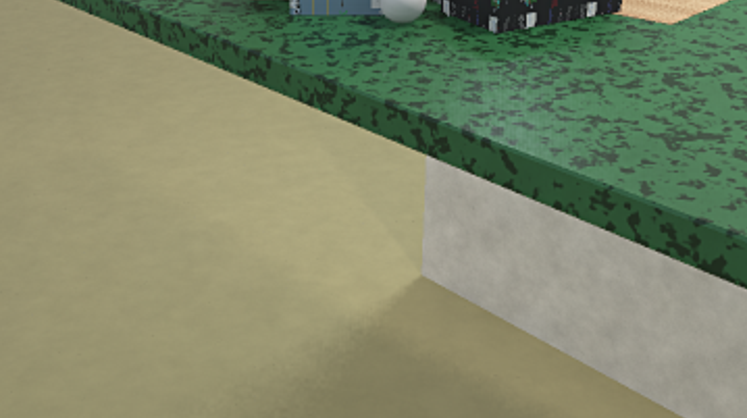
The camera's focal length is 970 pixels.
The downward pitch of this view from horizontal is 26°.
